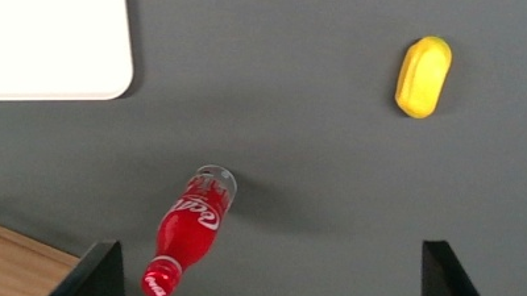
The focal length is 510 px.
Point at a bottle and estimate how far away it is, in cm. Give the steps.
Position in the image: (189, 228)
Edges: (163, 221), (211, 245)
Size in the image = sqrt((211 - 163)^2 + (245 - 221)^2) = 54 px
Actual size ≈ 5.0 cm
Depth = focal length * actual size / size in the image = 510 * 5.0 / 54 = 47.2 cm
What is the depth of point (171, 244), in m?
0.447
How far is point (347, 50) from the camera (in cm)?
53.2
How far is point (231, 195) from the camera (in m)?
0.559
